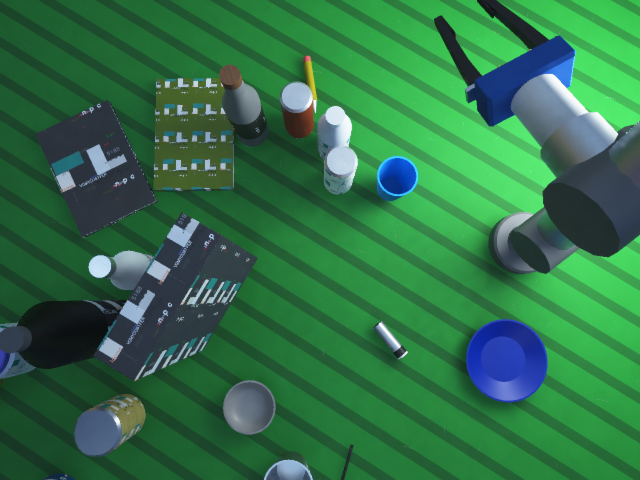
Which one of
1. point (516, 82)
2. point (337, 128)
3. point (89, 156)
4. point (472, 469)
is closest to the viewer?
point (516, 82)

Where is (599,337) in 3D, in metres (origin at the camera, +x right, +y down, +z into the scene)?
(0.498, 0.174, 0.861)

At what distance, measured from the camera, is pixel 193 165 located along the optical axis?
884 millimetres

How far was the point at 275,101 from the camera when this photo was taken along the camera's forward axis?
0.91 meters

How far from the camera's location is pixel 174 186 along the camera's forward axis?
0.88 meters

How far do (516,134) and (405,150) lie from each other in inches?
8.30

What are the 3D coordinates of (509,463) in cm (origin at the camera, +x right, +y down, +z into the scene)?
(32.8, 38.7, 83.6)

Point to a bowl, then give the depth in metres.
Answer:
(249,407), 0.844 metres

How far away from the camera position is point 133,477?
2.737 ft

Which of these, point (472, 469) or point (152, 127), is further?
point (152, 127)

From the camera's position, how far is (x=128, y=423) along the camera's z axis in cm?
76.9

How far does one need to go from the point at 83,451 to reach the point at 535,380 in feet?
2.44

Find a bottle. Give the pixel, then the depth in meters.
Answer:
(243, 107), 0.743 meters

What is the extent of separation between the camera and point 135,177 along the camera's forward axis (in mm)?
884

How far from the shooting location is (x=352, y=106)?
912 mm

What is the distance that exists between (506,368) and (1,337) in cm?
76.4

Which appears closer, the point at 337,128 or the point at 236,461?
the point at 337,128

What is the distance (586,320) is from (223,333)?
65.0 cm

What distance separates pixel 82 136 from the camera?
893 mm
